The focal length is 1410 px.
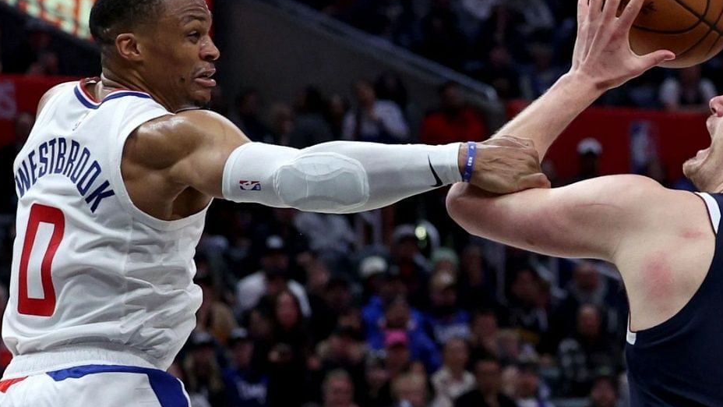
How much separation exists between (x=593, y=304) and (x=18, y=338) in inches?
354

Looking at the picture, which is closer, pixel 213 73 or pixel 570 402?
pixel 213 73

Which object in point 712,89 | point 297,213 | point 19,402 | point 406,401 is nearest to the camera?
point 19,402

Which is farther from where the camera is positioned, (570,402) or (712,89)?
(712,89)

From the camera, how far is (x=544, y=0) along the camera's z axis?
62.0 ft

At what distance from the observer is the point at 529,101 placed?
15144 mm

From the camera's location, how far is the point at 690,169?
11.4 feet

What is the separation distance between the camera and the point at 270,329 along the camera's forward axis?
10628 mm

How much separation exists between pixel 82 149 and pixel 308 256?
8294 millimetres

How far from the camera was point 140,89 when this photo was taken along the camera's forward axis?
4054mm

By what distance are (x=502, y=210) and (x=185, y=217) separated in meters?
0.90

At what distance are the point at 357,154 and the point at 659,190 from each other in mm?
904

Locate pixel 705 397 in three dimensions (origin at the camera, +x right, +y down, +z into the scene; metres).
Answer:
(0.75, 0.42, 3.03)

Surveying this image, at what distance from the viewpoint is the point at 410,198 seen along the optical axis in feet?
44.9

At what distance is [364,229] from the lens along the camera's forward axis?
13845 mm

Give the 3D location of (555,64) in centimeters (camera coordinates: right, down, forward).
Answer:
(243, -174, 1754)

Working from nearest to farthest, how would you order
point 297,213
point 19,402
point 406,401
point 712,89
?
point 19,402 < point 406,401 < point 297,213 < point 712,89

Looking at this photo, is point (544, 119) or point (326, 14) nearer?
point (544, 119)

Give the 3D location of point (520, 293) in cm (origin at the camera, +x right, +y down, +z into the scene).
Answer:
(142, 81, 1255)

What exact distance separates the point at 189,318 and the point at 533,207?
1106 mm

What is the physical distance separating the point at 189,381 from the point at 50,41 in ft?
19.6

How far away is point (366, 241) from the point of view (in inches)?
544

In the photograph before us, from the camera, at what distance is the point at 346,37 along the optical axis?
1647 cm
